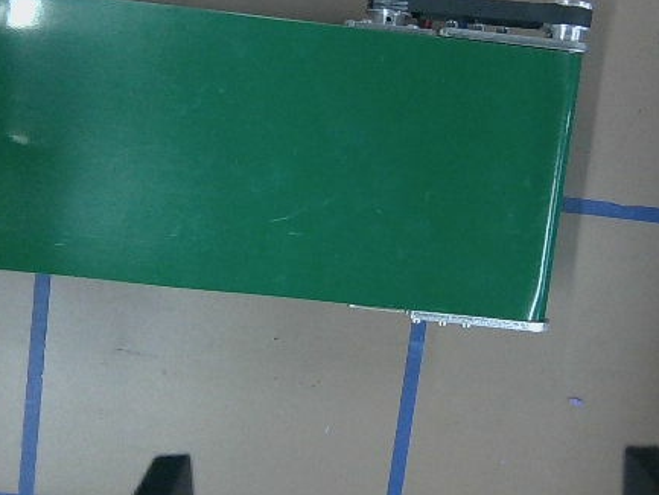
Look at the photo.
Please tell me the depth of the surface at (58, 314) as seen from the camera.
46.1 centimetres
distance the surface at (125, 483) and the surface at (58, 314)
12.2 centimetres
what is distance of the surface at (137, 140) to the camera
37.7 centimetres
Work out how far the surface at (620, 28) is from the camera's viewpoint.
43.1 centimetres
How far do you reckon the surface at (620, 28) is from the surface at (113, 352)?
38.5 centimetres
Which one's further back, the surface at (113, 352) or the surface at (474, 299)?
The surface at (113, 352)
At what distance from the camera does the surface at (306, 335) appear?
46.6 centimetres
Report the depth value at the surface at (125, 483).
48.4 centimetres
